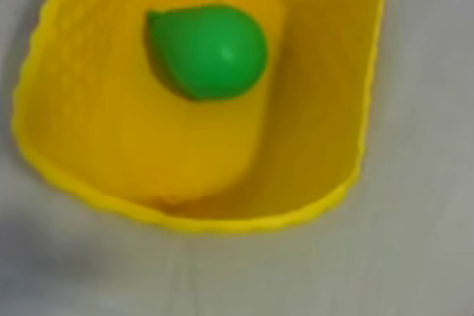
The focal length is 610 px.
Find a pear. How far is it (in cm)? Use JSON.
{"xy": [206, 38], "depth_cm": 37.1}
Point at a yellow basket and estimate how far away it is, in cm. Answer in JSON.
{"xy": [239, 165], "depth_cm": 42.3}
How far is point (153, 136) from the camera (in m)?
0.419
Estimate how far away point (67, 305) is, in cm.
40.8
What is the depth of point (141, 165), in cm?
41.7
